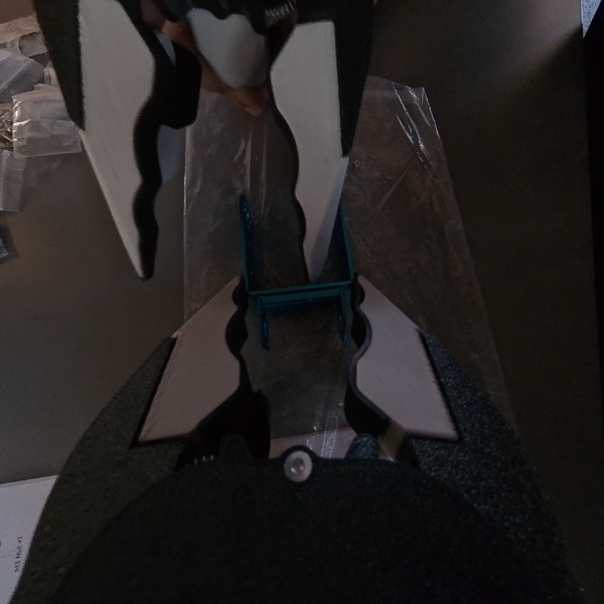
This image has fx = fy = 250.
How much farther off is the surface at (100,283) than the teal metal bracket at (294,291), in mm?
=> 26 millimeters.
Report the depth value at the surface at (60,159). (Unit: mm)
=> 176 millimeters.
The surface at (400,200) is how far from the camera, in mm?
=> 168 millimeters.
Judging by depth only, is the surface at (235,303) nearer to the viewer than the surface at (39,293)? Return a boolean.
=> True
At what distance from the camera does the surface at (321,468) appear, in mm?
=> 51 millimeters.
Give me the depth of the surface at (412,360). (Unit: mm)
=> 81 millimeters.
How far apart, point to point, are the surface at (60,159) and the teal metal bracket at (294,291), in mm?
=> 195 millimeters.
